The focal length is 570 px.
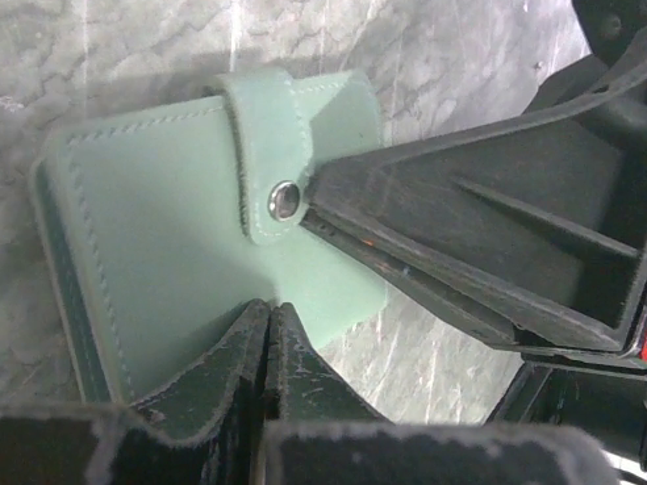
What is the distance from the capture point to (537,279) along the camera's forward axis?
0.146 metres

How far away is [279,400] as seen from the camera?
3.24 inches

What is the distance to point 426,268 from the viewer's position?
0.140 metres

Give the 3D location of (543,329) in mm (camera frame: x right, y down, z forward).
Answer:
(56, 22, 147)

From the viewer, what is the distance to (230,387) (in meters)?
0.087

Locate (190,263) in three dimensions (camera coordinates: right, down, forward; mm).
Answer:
(-29, 4, 120)

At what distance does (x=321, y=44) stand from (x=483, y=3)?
10.8 cm

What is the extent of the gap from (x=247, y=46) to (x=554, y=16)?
226mm

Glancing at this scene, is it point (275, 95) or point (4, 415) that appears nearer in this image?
point (4, 415)

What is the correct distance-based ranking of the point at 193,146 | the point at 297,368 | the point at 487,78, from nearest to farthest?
the point at 297,368 < the point at 193,146 < the point at 487,78

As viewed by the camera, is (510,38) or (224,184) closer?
(224,184)

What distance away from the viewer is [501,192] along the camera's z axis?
0.144m

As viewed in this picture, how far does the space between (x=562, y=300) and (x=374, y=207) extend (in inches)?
2.13

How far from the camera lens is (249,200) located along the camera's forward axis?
128 millimetres

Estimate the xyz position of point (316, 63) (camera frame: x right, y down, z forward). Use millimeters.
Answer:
(-2, -51, 163)

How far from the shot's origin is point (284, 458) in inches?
1.30

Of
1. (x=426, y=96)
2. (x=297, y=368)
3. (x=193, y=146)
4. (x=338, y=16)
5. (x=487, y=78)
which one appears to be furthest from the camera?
(x=487, y=78)

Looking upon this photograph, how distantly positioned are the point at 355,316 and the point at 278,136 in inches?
2.59

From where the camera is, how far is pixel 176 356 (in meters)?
0.122

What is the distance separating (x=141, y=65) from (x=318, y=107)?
45 mm

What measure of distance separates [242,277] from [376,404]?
0.115 m

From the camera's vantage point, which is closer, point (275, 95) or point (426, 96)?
point (275, 95)

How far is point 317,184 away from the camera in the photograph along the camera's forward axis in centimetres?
13.6
